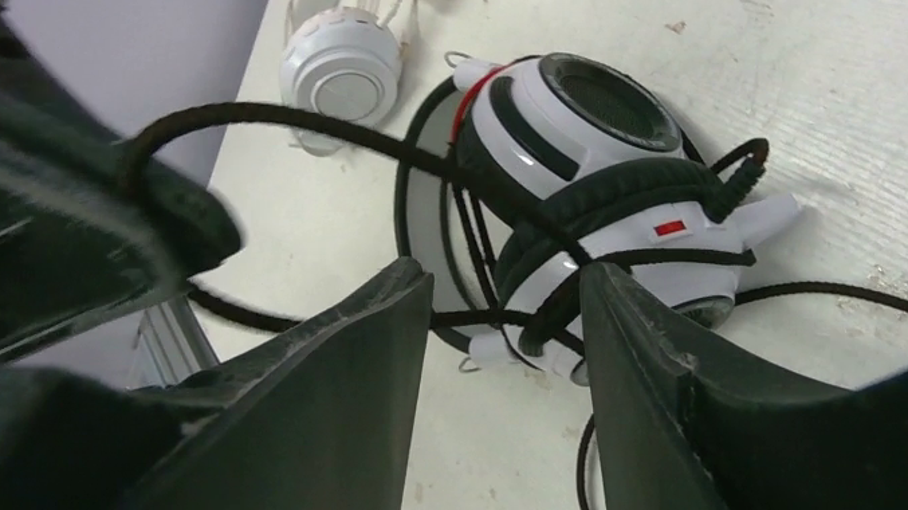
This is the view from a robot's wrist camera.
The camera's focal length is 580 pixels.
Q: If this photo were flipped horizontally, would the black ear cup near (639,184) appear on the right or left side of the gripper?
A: left
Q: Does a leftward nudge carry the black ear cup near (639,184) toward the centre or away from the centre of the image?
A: toward the centre
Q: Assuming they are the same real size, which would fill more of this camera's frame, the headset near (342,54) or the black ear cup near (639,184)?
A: the black ear cup
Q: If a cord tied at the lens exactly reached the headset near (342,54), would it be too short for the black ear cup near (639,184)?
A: no
